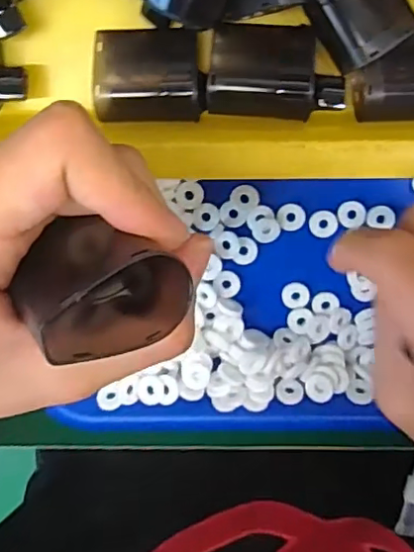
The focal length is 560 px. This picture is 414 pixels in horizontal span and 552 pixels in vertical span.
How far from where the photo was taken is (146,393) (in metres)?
0.294

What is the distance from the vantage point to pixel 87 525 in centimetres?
51.6

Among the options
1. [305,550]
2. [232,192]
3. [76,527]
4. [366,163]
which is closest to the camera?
[366,163]

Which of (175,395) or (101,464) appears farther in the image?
(101,464)

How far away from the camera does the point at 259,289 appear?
0.951 ft

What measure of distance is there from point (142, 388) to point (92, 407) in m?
0.025

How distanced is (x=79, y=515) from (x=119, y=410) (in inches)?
10.20

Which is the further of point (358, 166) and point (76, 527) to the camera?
point (76, 527)

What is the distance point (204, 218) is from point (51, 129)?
0.158 metres

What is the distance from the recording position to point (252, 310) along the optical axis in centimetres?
29.3

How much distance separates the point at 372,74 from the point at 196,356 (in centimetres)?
15.7

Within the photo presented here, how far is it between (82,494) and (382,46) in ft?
1.451

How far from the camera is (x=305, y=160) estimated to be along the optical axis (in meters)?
0.208

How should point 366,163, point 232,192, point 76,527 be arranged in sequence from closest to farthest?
point 366,163
point 232,192
point 76,527

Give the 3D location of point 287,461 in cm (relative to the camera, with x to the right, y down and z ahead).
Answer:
(7.2, 15.5, 53.9)

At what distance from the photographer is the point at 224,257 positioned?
0.922ft

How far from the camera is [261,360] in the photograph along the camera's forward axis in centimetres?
28.5

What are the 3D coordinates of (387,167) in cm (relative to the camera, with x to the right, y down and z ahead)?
(6.9, -4.1, 20.7)

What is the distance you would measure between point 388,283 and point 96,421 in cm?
17.4

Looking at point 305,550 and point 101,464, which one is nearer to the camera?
point 305,550

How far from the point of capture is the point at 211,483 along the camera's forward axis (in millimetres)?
546

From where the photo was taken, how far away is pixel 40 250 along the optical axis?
6.08 inches

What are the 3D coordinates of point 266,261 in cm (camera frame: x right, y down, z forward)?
(3.0, -0.9, 28.5)
